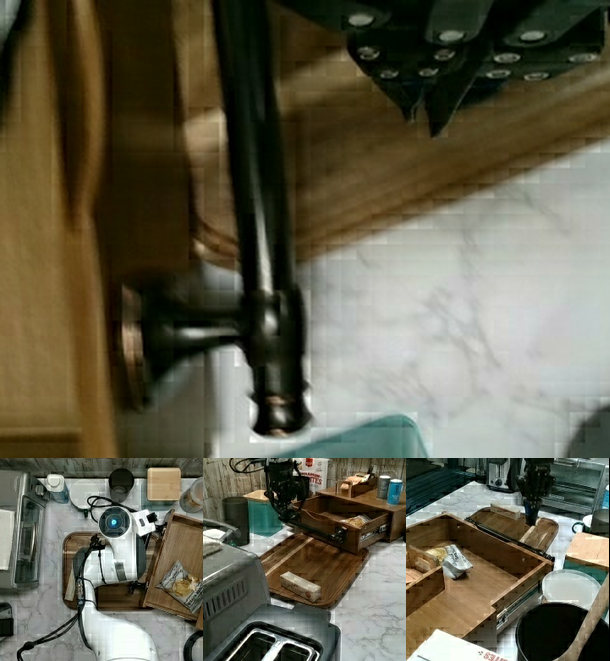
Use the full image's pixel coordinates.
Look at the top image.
Checking: how far is the surface at (357, 413) from my camera right now?
[A] 0.304 m [B] 0.447 m
A
What's the depth to the handle near (258, 191)?
[A] 0.120 m [B] 0.227 m
B
Camera-wise, the surface at (168, 138) or the surface at (269, 33), which is closer?
[A] the surface at (269, 33) [B] the surface at (168, 138)
A
how far away is the surface at (62, 54) from the camera in this shot
[A] 0.215 m [B] 0.132 m
A
Which is the closer of the two, the surface at (176, 363) or the surface at (433, 180)?
[A] the surface at (433, 180) [B] the surface at (176, 363)
B
Please tell me the depth of the surface at (555, 176) as seen from the camera.
[A] 0.282 m [B] 0.133 m
A
What's the as-the-crow-flies distance from the surface at (269, 33) to the handle near (258, 191)?
[A] 0.103 m [B] 0.065 m [C] 0.041 m [D] 0.165 m
B
